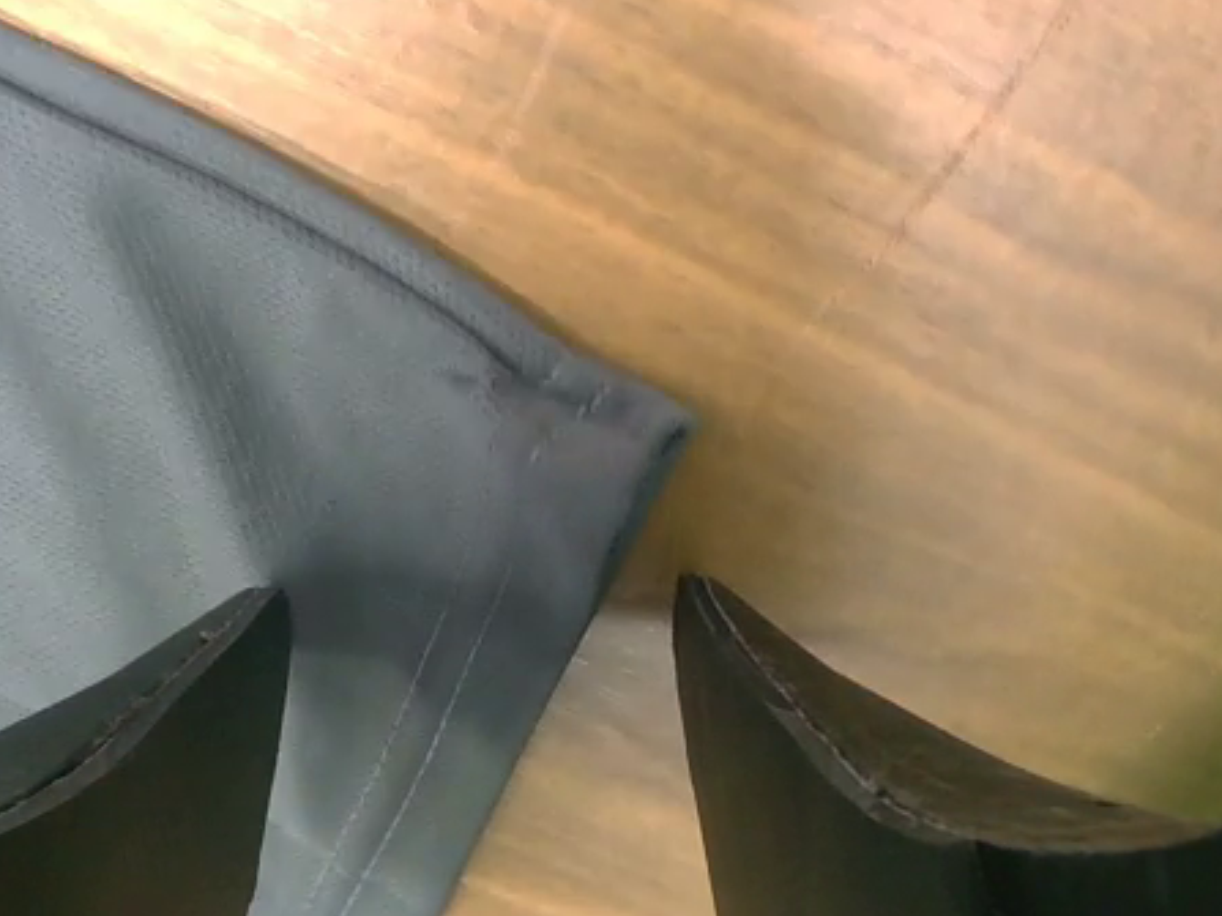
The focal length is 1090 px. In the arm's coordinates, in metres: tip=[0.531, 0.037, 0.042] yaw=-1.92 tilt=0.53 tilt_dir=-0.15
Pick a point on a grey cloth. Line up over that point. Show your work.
Grey cloth: pixel (23, 373)
Where the gripper would land: (484, 585)
Error right in the picture ≈ -0.064 m
Error up in the picture ≈ 0.031 m
Picture right, in the arm's axes = (cos(yaw), sin(yaw)) = (cos(-1.92), sin(-1.92)) = (-0.342, -0.940)
Picture up, in the arm's axes = (-sin(yaw), cos(yaw)) = (0.940, -0.342)
Move = error right × picture right + error up × picture up = -0.064 × (-0.342, -0.940) + 0.031 × (0.940, -0.342) = (0.051, 0.050) m
Goal = tip + move = (0.531, 0.037) + (0.051, 0.050) = (0.582, 0.087) m
Distance to move = √(0.051² + 0.050²) = 0.071 m
Already lined up (within 0.02 m)? 0.071 ≥ 0.02, so no
